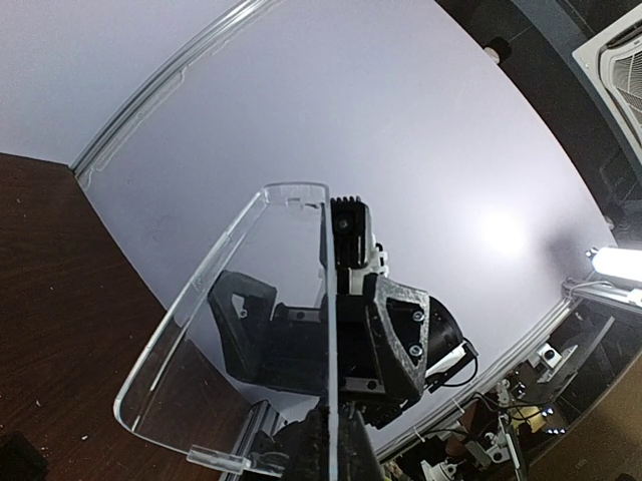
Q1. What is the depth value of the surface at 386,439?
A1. 0.712 metres

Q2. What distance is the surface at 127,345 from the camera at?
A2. 0.470 metres

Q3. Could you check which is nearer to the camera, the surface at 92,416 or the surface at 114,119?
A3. the surface at 92,416

